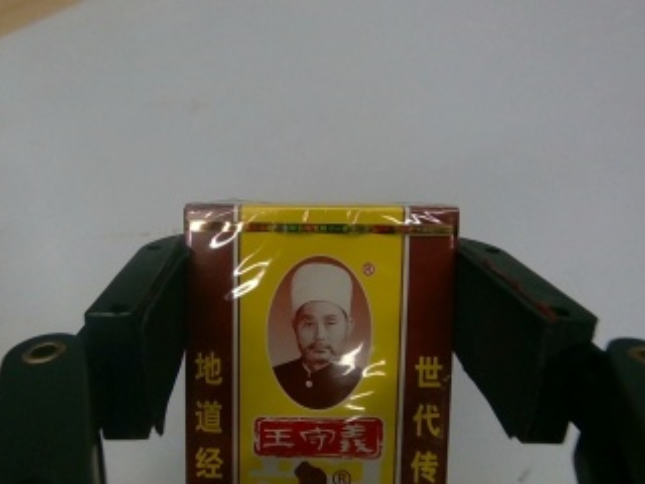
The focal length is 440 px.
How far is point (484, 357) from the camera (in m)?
0.080
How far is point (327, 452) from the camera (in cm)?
8.8
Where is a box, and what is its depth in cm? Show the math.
Pixel: (319, 353)
Edges: (188, 343), (450, 343)
Size in the image = 450 − 188 = 262 px
Actual size ≈ 5.3 cm
Distance from the camera = focal length × actual size ÷ size in the image = 440 × 5.3 ÷ 262 = 8.9 cm
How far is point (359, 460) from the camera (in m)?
0.088
